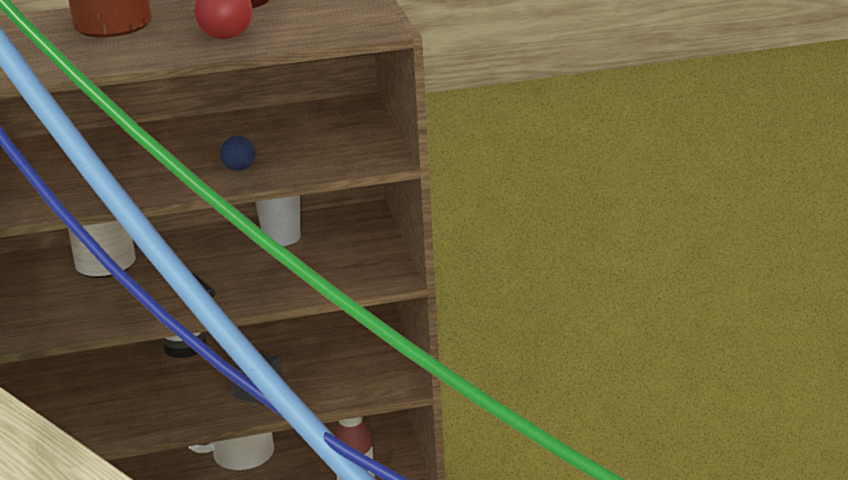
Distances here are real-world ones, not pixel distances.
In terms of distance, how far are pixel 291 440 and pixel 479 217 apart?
1039 millimetres

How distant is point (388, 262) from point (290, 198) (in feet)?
0.485

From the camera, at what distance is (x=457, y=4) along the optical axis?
10.874 feet

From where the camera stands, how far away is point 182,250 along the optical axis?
5.472 ft

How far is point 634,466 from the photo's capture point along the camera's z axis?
1.993 m

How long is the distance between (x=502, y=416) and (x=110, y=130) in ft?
4.619

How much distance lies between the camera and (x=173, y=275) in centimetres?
34.2

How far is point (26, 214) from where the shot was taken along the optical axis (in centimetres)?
142.6

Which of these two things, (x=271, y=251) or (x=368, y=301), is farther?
(x=368, y=301)

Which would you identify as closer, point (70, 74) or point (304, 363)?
point (70, 74)

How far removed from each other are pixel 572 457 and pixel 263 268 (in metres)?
1.351

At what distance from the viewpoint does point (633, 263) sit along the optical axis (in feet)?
8.367

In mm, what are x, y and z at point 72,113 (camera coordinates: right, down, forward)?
(-434, -156, 1622)

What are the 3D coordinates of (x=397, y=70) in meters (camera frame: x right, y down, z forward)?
(-0.031, -0.197, 1.528)

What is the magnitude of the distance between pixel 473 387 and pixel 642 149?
2.783 m

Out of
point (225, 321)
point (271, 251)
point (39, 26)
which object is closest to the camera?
point (271, 251)

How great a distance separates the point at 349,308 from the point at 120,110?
3.16 inches

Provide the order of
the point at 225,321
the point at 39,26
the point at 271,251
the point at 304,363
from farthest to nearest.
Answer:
the point at 304,363 > the point at 39,26 > the point at 225,321 > the point at 271,251

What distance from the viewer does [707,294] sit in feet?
7.981

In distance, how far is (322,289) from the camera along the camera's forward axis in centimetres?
31.0

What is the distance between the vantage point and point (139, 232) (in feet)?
1.125

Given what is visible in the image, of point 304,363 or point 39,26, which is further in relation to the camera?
point 304,363

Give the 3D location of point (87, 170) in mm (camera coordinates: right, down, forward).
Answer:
(-88, -18, 345)
